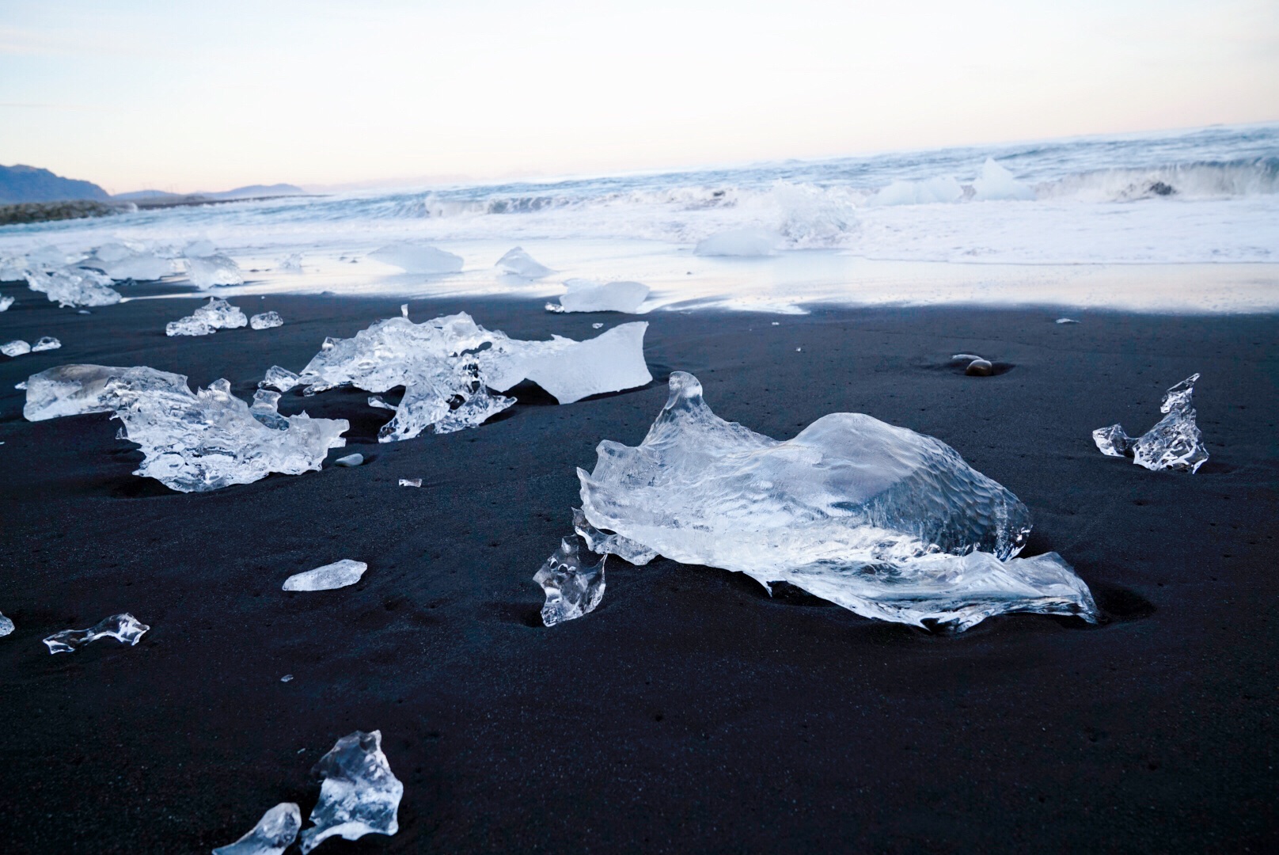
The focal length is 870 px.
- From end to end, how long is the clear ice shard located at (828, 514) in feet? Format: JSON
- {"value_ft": 3}
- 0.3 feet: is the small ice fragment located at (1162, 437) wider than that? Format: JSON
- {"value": true}
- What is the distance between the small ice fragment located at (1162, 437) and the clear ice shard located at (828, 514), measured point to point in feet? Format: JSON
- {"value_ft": 3}
